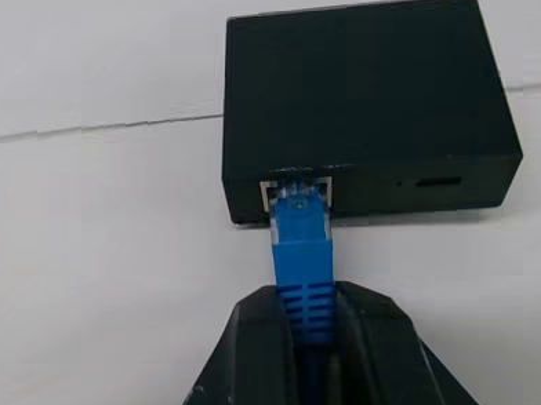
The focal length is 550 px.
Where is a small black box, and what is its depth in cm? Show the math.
Location: (378, 98)
Edges: (224, 117), (505, 98)
Size in the image = √((505 - 224)² + (117 - 98)²) = 282 px
Physical size ≈ 5.2 cm
Distance = focal length × physical size / size in the image = 550 × 5.2 / 282 = 10.1 cm
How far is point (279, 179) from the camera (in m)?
0.101
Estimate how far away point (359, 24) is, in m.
0.112
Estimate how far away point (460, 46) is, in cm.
10.8
